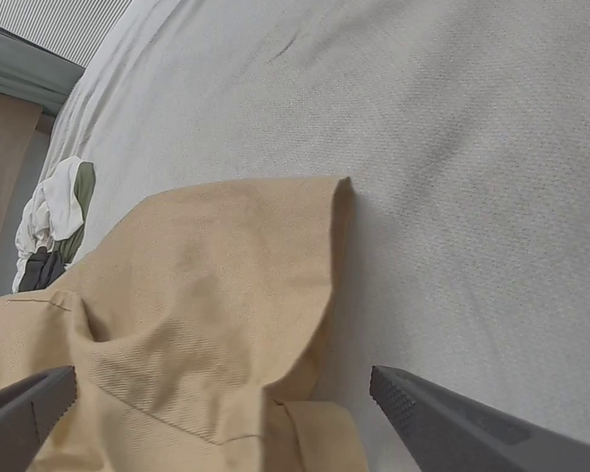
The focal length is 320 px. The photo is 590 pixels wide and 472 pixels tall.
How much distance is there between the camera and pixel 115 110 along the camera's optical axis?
46.0 cm

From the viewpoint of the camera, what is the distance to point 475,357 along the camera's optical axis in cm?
10.5

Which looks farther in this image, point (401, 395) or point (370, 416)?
point (370, 416)

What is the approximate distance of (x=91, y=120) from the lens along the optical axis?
53.7 cm

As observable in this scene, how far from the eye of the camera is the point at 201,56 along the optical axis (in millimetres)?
295

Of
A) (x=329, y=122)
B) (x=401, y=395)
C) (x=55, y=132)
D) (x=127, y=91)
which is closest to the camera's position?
(x=401, y=395)

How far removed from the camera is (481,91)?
0.393 ft

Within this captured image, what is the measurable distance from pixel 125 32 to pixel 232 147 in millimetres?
744

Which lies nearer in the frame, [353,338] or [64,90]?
[353,338]

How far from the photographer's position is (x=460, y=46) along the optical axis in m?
0.127

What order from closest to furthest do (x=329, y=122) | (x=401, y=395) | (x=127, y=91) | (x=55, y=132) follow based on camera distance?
(x=401, y=395)
(x=329, y=122)
(x=127, y=91)
(x=55, y=132)

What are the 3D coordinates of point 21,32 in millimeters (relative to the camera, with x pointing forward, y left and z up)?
(820, 1065, 826)

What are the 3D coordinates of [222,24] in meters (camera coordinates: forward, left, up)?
(0.284, 0.067, 0.219)

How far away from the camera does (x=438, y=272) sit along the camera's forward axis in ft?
0.395

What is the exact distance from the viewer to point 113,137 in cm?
43.0

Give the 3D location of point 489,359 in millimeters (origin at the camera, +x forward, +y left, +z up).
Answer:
(102, -68, -42)

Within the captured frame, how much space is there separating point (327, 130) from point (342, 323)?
0.099 meters

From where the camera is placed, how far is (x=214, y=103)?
25.4 centimetres

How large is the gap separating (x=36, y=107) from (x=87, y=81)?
1.678 ft

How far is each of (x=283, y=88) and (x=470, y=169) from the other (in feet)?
0.435

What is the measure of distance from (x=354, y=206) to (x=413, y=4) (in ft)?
0.377

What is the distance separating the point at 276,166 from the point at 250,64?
106 millimetres
